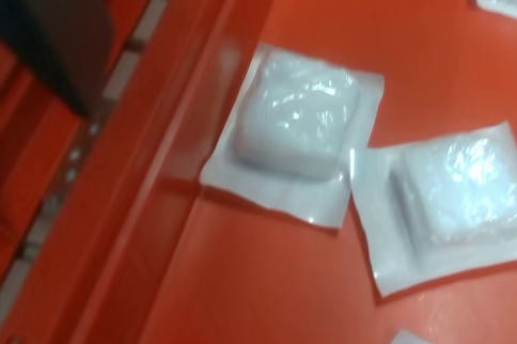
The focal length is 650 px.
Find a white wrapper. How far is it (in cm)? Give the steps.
Position in the image: (302, 110)
Opposite edges: (268, 207), (315, 60)
Size in pixels = √((315 - 268)² + (207 - 60)²) = 154 px
Actual size ≈ 7.3 cm
Distance = focal length × actual size / size in pixels = 650 × 7.3 / 154 = 30.8 cm
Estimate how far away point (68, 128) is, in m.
0.304
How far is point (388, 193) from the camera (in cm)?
30.4
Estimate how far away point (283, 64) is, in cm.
30.9
